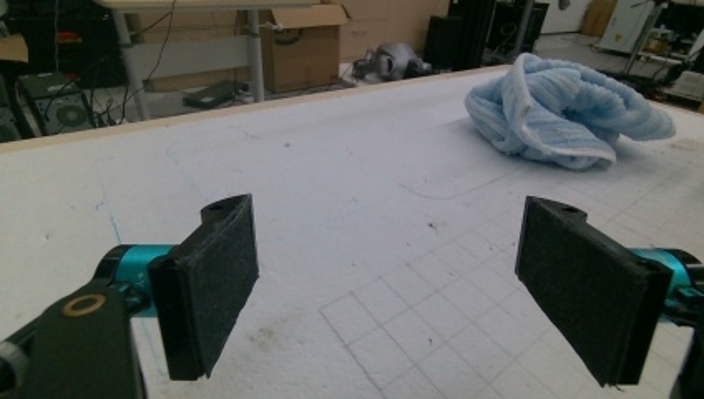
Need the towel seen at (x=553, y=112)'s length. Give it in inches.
7.1 inches
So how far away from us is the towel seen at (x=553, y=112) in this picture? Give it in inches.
12.9 inches
